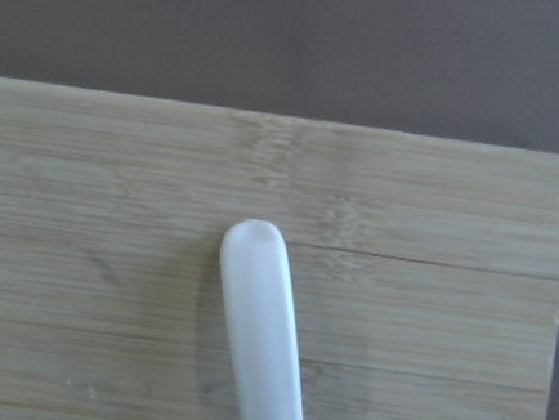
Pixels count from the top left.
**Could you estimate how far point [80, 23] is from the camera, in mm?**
The depth is 169 millimeters.

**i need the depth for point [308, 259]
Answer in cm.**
Roughly 16.3 centimeters from the viewpoint.

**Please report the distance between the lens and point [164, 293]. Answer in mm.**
It's about 162 millimeters away.

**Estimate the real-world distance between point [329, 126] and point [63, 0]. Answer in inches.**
Straight line: 3.3 inches.

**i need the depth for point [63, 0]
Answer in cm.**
Estimated at 16.9 centimeters.

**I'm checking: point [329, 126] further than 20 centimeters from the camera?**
Nope

